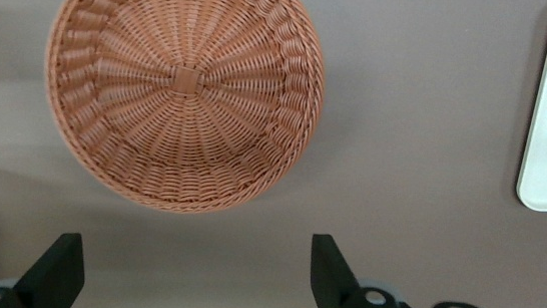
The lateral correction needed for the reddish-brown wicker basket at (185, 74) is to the left.
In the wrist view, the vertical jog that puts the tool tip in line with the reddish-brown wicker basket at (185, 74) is 5.1 centimeters up.
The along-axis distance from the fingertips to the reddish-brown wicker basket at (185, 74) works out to 29.6 centimeters.
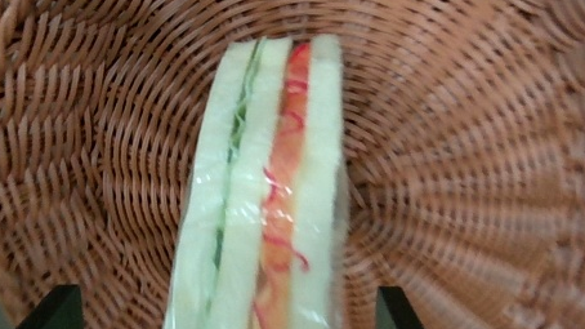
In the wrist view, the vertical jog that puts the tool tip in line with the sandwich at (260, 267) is 1.3 centimeters up.
